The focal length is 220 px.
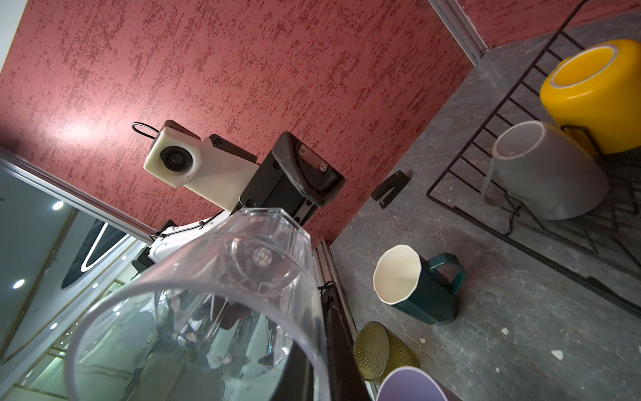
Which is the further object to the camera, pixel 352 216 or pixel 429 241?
pixel 352 216

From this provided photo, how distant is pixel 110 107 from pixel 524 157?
2.846ft

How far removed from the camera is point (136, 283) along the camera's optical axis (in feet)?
0.224

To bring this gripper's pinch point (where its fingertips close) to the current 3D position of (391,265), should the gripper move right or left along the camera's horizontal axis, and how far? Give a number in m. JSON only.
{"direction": "right", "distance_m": 0.121}

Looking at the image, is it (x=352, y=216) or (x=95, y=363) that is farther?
(x=352, y=216)

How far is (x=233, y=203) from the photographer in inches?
8.48

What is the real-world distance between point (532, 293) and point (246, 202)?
0.362m

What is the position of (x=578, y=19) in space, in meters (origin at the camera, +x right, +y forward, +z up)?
(0.518, 0.441, 0.324)

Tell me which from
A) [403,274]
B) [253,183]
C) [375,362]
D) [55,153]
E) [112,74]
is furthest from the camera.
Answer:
[55,153]

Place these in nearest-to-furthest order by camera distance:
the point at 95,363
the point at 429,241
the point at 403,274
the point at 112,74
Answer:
1. the point at 95,363
2. the point at 403,274
3. the point at 429,241
4. the point at 112,74

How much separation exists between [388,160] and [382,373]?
58.5 cm

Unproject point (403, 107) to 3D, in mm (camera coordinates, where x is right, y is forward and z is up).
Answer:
(274, 707, 260)

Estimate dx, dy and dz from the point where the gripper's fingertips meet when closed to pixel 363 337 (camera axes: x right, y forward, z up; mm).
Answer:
(74, 261, -158)

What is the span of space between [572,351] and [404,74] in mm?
661

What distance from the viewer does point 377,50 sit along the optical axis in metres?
0.642

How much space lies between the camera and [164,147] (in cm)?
16.5

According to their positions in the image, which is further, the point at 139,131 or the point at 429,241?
the point at 139,131

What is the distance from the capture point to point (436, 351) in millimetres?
336

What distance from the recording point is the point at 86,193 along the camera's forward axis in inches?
25.74

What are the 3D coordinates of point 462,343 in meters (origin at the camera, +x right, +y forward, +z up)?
(0.205, 0.315, -0.192)

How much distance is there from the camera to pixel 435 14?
2.083 ft

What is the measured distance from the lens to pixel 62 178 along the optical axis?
0.634 metres

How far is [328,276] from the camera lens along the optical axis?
2.195ft

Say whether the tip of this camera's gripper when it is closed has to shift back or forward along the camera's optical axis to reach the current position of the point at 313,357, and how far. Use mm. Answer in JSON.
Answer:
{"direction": "back", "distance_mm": 29}

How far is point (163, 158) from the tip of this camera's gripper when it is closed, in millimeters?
157

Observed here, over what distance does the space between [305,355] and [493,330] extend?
1.150ft

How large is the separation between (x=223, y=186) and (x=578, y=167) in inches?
14.95
